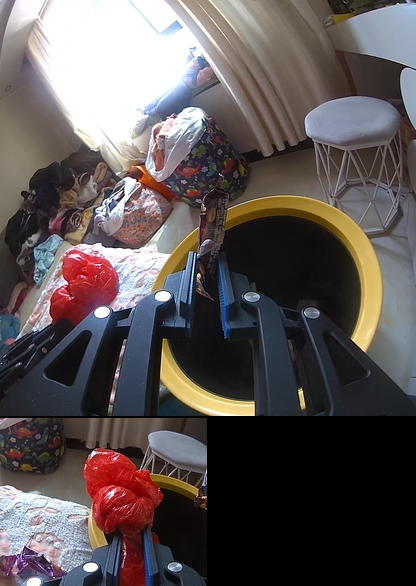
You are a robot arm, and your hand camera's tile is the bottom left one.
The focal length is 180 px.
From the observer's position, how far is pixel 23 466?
3.608 ft

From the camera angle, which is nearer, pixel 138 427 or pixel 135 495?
pixel 135 495

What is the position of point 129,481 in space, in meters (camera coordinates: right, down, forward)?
(0.018, -0.015, 0.130)

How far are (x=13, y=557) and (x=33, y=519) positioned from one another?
8.9 centimetres

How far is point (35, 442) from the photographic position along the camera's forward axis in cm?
98.7

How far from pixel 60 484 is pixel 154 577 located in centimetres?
111.6

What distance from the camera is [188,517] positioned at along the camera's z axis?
0.36 m

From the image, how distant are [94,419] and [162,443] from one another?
57.7 centimetres

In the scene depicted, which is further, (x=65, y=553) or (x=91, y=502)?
(x=91, y=502)

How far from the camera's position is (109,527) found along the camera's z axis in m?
0.11

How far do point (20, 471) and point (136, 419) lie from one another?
35.09 inches

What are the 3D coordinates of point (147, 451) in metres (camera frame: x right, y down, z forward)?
(0.210, -0.241, 0.844)

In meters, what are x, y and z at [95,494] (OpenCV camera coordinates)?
(-0.006, -0.005, 0.127)

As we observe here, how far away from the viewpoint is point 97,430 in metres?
1.18

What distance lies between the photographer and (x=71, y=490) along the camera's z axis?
1.11 m

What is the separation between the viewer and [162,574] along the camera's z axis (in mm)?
74

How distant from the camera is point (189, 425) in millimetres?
1163

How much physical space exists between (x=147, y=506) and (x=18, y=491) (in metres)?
0.31

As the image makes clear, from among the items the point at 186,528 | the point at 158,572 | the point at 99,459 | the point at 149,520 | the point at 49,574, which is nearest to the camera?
the point at 158,572

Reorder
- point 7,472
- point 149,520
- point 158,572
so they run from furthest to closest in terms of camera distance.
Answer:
1. point 7,472
2. point 149,520
3. point 158,572

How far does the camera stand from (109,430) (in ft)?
3.99

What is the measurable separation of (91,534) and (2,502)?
0.18 metres

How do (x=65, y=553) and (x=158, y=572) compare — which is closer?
(x=158, y=572)
